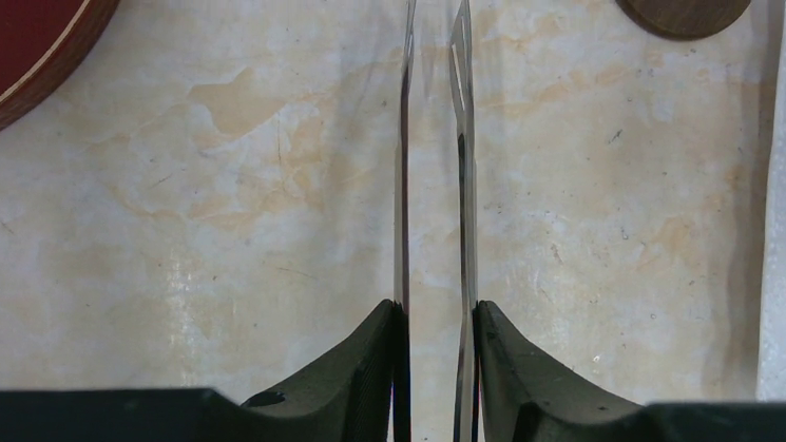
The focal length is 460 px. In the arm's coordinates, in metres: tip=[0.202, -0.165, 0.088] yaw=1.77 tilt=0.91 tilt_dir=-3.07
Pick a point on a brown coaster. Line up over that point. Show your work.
Brown coaster: pixel (697, 23)
Spot straight below the gripper: (412, 297)
Offset right in the picture ≈ 0.150 m
Offset up in the picture ≈ 0.144 m
Picture right, in the arm's axes = (cos(yaw), sin(yaw)) = (cos(1.77), sin(1.77)) = (-0.198, 0.980)
Picture up, in the arm's axes = (-sin(yaw), cos(yaw)) = (-0.980, -0.198)
Move = offset right × picture right + offset up × picture up = 0.150 × (-0.198, 0.980) + 0.144 × (-0.980, -0.198) = (-0.171, 0.118) m
Target = tip + move = (0.202, -0.165) + (-0.171, 0.118) = (0.031, -0.047) m
Distance to move = √((-0.171)² + 0.118²) = 0.208 m
Lined up to begin with (within 0.02 m)? 0.208 ≥ 0.02, so no
